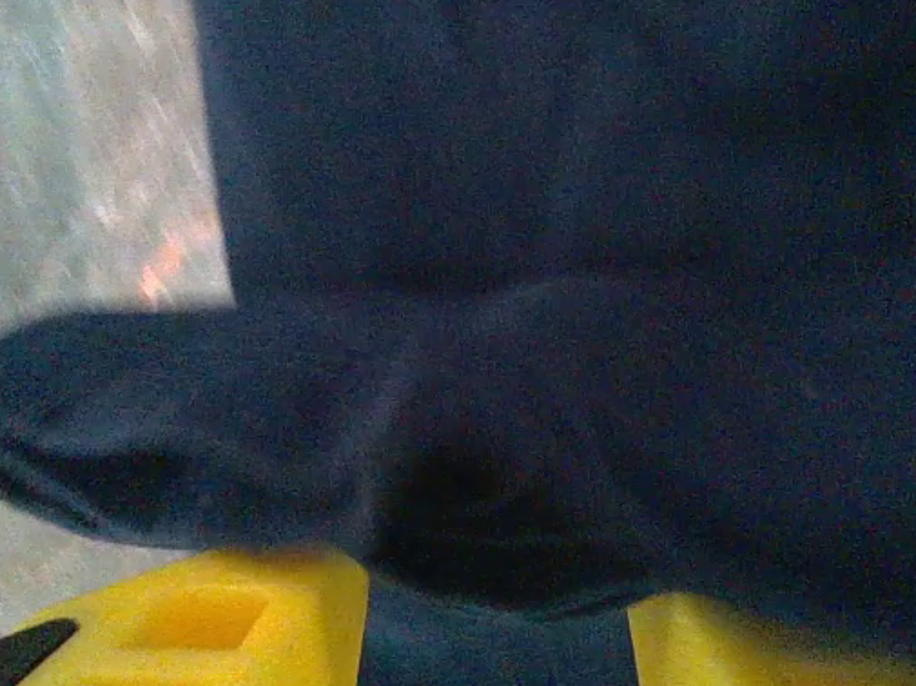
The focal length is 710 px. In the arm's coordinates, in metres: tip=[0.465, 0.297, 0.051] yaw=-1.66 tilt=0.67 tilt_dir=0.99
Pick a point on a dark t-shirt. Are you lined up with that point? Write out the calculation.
Dark t-shirt: at (641, 167)
Going straight down, the gripper lands at: (496, 542)
Offset right in the picture: about 0.007 m
Offset up in the picture: about 0.049 m
Picture right, in the arm's axes = (cos(yaw), sin(yaw)) = (cos(-1.66), sin(-1.66)) = (-0.089, -0.996)
Picture up, in the arm's axes = (-sin(yaw), cos(yaw)) = (0.996, -0.089)
Move = offset right * picture right + offset up * picture up = 0.007 * (-0.089, -0.996) + 0.049 * (0.996, -0.089) = (0.048, -0.011) m
Target = tip + move = (0.465, 0.297) + (0.048, -0.011) = (0.513, 0.286) m
Distance to move = sqrt(0.048^2 + (-0.011)^2) = 0.049 m
Lined up (within 0.02 m)? 0.049 >= 0.02, so no
